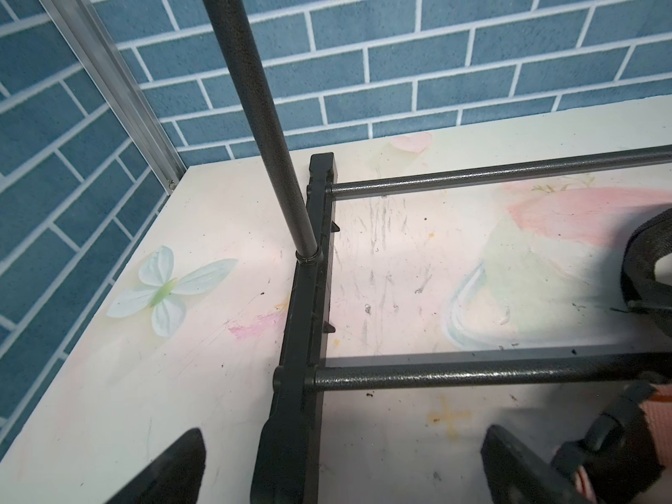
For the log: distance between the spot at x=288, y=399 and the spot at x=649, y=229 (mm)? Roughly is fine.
About 257 mm.
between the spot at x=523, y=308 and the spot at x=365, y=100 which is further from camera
The spot at x=365, y=100.
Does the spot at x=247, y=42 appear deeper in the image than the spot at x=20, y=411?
No.
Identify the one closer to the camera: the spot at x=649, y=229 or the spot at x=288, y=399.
The spot at x=288, y=399.
